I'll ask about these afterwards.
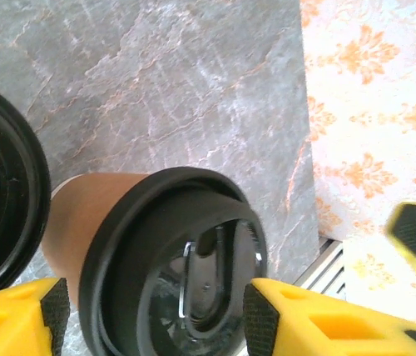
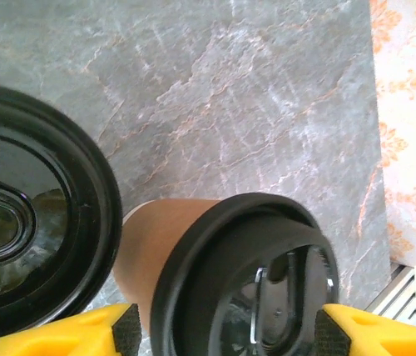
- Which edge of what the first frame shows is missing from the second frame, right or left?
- right
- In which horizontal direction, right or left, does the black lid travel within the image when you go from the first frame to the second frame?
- right
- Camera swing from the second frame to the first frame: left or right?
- right
